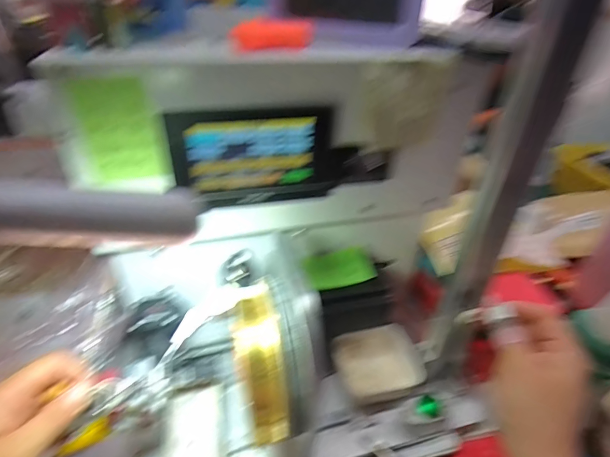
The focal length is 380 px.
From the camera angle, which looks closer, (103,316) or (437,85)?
(437,85)

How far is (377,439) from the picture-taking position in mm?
375

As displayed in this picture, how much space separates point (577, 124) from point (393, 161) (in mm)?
1408

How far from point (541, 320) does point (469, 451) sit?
16.4 cm

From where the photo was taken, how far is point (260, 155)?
0.313m

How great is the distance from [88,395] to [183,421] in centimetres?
15.0

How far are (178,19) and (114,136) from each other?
0.355 ft

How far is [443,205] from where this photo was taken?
0.386m

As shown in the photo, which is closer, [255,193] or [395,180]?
[255,193]

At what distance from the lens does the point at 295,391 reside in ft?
0.794

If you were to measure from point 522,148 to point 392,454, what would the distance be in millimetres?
302

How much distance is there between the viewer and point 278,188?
33.3cm

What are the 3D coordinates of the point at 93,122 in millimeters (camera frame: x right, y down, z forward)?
(-153, -77, 274)

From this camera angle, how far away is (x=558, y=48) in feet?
0.760

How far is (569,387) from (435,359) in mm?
139

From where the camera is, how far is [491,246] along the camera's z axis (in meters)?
0.319

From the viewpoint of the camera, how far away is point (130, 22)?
0.902 feet

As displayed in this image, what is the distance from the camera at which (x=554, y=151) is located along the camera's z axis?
2.813 ft

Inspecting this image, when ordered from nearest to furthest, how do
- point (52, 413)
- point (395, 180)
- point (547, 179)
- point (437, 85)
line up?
1. point (52, 413)
2. point (437, 85)
3. point (395, 180)
4. point (547, 179)

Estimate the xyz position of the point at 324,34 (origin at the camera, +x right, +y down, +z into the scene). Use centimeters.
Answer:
(1.5, -15.1, 29.5)

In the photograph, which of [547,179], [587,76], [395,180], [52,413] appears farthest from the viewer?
[587,76]

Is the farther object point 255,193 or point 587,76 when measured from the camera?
point 587,76

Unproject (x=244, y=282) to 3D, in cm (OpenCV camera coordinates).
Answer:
(-5.2, 4.6, 32.1)
